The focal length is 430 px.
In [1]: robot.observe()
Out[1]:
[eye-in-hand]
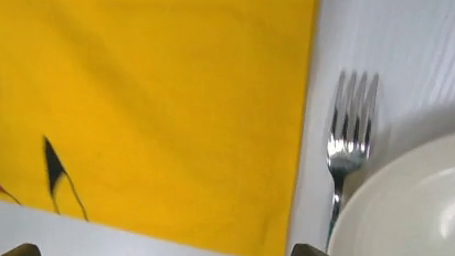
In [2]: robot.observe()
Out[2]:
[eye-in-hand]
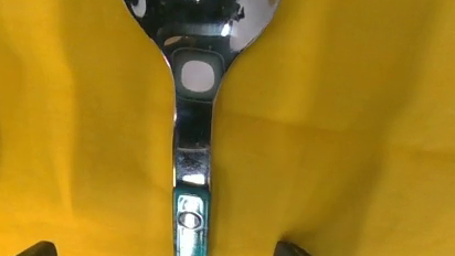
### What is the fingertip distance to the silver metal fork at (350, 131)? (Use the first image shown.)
182 millimetres

